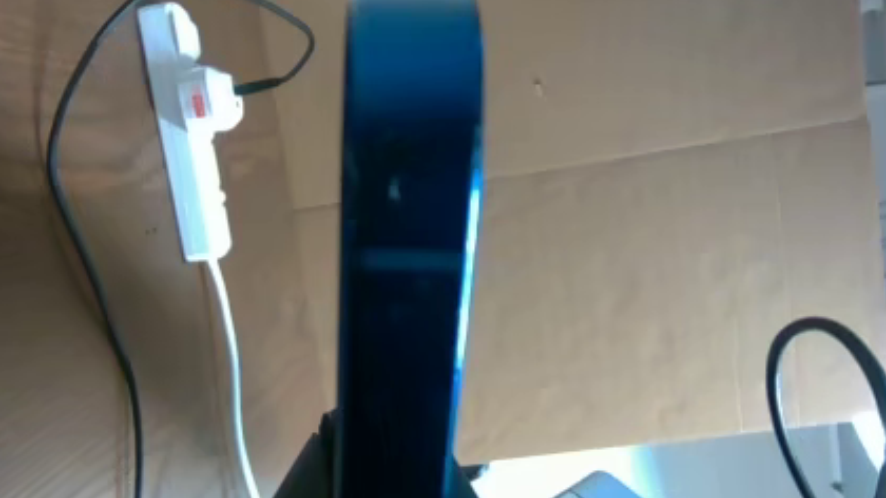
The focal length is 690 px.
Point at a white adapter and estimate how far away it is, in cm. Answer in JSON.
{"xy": [197, 104], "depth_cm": 53.1}
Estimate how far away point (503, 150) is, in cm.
93.6
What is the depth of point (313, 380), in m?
0.956
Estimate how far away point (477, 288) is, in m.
0.967
